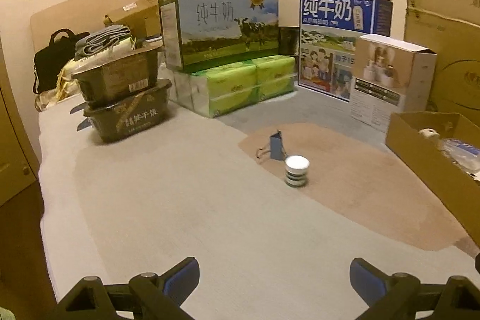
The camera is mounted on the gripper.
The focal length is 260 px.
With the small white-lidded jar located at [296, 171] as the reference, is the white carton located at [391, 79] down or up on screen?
up

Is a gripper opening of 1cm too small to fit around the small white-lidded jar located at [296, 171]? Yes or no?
yes

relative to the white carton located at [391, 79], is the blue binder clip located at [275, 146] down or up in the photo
down

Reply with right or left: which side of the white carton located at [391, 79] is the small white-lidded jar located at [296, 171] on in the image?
left

